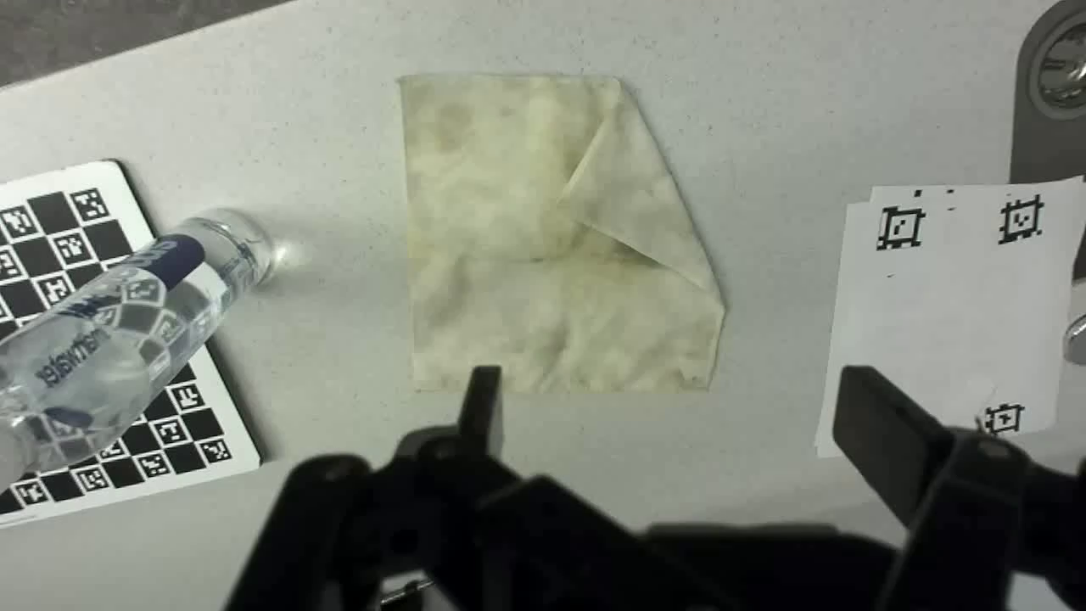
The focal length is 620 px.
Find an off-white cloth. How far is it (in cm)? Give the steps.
Pixel: (567, 294)
Opposite edges: (560, 77), (564, 390)
Span in pixels = √((564 − 560)² + (390 − 77)²) = 313 px
Actual span ≈ 28.3 cm
Distance = focal length × actual span ÷ span in pixels = 620 × 28.3 ÷ 313 = 56.1 cm
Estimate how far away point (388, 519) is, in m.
0.112
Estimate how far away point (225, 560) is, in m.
0.663
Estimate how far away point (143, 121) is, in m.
0.476
